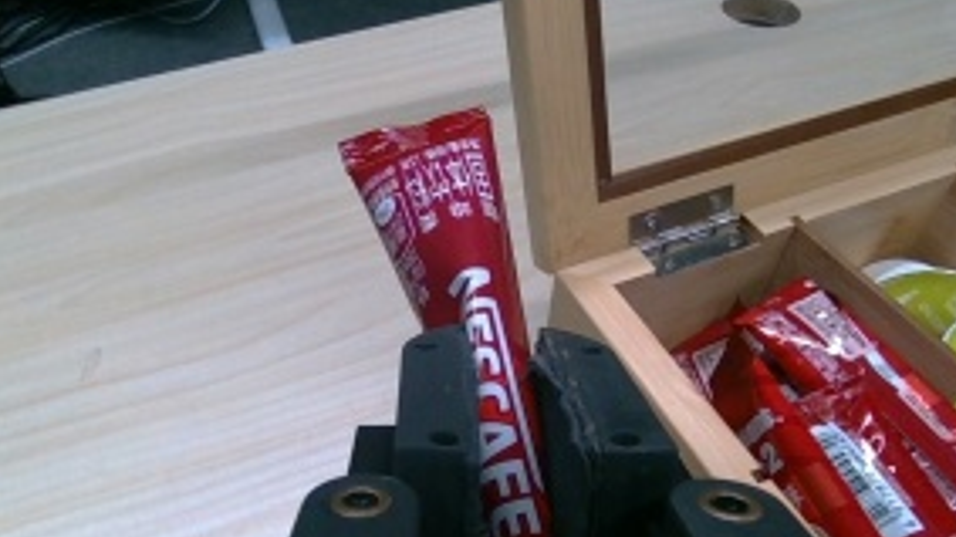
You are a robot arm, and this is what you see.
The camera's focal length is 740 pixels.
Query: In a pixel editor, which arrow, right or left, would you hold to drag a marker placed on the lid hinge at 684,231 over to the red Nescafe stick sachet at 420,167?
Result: left
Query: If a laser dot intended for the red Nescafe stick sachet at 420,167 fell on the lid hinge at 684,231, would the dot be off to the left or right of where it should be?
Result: right
